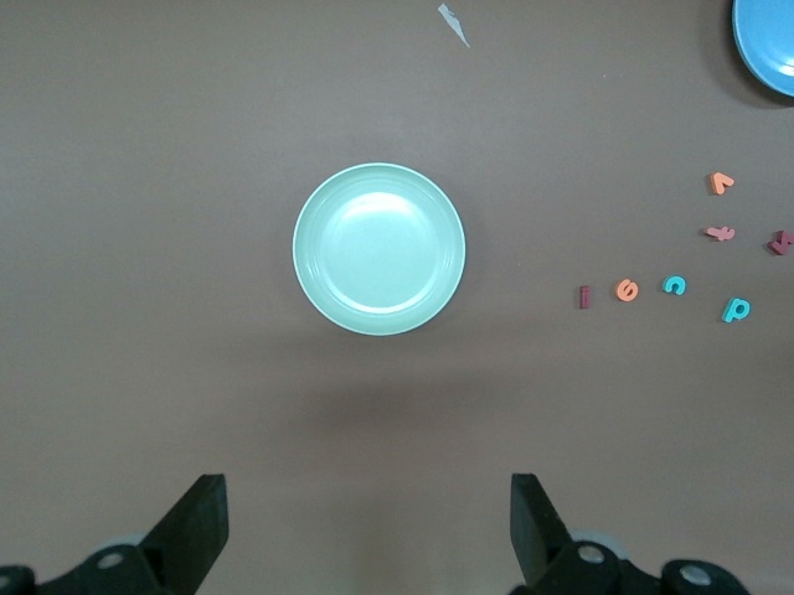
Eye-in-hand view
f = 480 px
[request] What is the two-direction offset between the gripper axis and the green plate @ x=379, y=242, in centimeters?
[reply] Shift 1.6 cm left and 9.8 cm up.
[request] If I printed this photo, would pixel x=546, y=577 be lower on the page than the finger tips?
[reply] Yes.
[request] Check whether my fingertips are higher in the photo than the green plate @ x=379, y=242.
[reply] No.
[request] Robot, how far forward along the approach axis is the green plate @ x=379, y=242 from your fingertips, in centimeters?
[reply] 41.6 cm from the fingertips.
